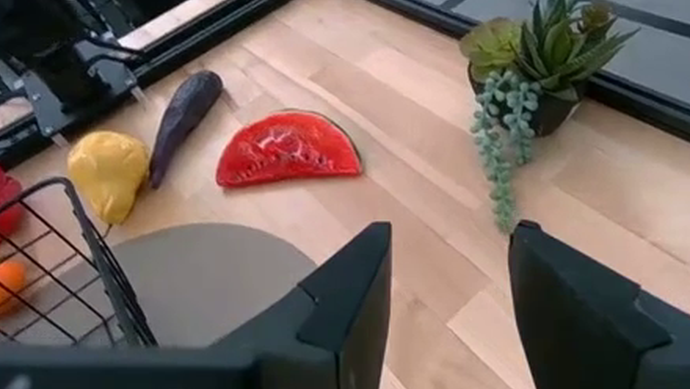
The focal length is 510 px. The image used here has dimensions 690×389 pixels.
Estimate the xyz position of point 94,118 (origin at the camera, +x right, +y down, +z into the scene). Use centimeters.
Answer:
(-32.0, -10.0, 68.8)

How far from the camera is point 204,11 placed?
779 mm

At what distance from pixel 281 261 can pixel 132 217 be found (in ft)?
0.639

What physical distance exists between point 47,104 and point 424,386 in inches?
24.76

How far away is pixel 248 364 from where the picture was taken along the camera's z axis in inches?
1.46

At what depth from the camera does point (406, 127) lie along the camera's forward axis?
0.503 meters

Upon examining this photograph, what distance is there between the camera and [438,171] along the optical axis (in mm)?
452

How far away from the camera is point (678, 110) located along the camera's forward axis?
15.40 inches

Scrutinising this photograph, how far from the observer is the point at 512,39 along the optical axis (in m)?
0.411

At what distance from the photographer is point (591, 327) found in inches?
2.66

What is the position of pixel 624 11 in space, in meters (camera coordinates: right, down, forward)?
(1.106, -0.722, 1.832)

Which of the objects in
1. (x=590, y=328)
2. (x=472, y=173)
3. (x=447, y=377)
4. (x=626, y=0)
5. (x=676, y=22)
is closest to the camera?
(x=590, y=328)

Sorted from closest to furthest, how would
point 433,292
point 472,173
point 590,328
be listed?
point 590,328 → point 433,292 → point 472,173

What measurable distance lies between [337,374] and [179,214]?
490 millimetres

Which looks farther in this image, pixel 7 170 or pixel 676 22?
pixel 676 22

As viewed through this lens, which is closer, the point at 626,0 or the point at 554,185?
the point at 554,185

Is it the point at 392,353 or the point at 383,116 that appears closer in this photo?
the point at 392,353

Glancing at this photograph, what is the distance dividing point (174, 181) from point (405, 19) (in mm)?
342

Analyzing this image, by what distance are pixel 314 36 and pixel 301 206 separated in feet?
0.972

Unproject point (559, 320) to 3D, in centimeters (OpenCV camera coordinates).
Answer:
(3.4, 2.0, 7.8)

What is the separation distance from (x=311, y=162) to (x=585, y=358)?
0.429 metres

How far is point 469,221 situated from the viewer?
40.6 cm

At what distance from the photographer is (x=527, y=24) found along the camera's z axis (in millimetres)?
389
